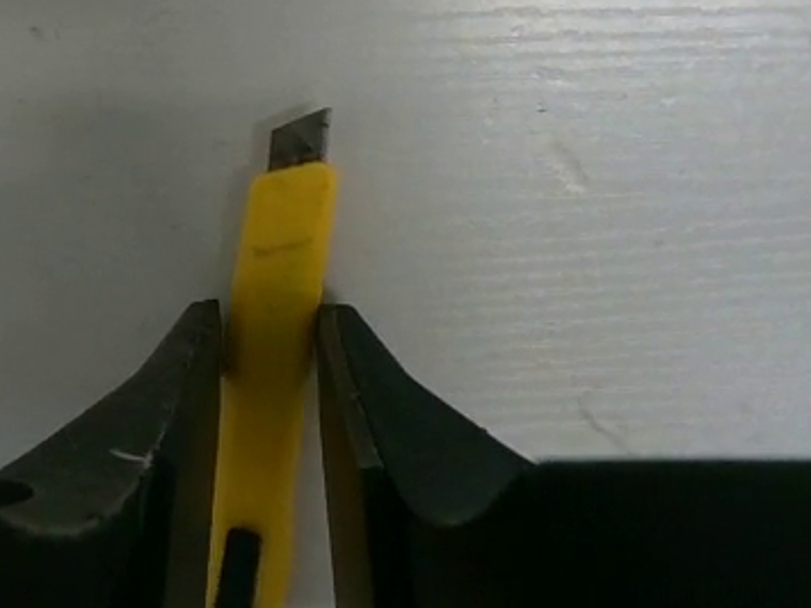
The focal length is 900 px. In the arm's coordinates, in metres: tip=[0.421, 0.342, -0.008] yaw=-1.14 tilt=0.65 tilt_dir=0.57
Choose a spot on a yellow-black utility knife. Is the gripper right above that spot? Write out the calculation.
Yellow-black utility knife: pixel (286, 227)
Where the gripper would land: (266, 323)
Gap right in the picture: about 0.003 m
Gap up in the picture: about 0.016 m
Picture right, in the arm's axes = (cos(yaw), sin(yaw)) = (cos(-1.14), sin(-1.14)) = (0.418, -0.909)
Picture up, in the arm's axes = (-sin(yaw), cos(yaw)) = (0.909, 0.418)
Move = gap right * picture right + gap up * picture up = 0.003 * (0.418, -0.909) + 0.016 * (0.909, 0.418) = (0.016, 0.004) m
New position = tip + move = (0.421, 0.342) + (0.016, 0.004) = (0.437, 0.346) m
Distance to move = sqrt(0.016^2 + 0.004^2) = 0.016 m
Lined up (within 0.02 m)? 0.016 < 0.02, so yes
